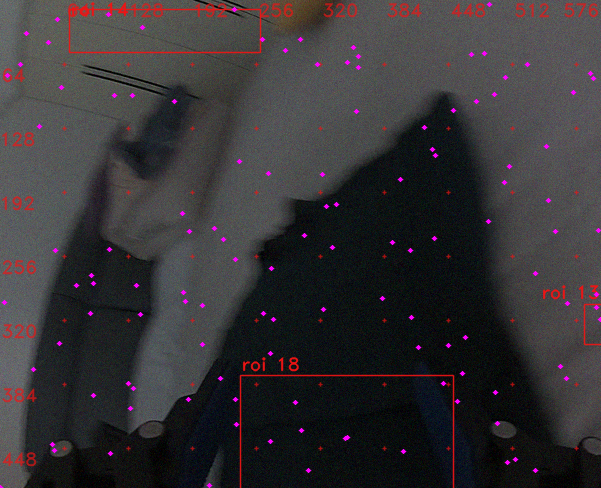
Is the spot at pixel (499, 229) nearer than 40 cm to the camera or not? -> yes
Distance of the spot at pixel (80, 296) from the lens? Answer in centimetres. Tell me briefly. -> Estimated at 127.5 cm.
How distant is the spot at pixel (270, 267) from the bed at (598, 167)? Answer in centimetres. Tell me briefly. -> Around 30.0 cm, point to point.
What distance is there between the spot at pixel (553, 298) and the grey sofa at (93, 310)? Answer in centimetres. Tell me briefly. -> Somewhere around 156.7 cm.
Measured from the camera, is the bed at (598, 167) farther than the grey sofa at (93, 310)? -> no
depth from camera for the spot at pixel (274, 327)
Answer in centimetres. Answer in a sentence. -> It's about 29.1 cm away.
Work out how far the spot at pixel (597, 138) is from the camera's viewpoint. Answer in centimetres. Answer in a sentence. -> It's roughly 10.5 cm from the lens.
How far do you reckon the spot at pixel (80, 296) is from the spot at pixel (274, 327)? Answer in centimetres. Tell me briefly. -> About 139.1 cm, straight-line.
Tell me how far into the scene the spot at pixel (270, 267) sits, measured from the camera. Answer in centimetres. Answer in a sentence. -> I'd say 34.9 cm.
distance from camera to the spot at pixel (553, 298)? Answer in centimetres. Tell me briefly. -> Looks like 11.4 cm.
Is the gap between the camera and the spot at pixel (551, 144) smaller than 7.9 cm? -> no
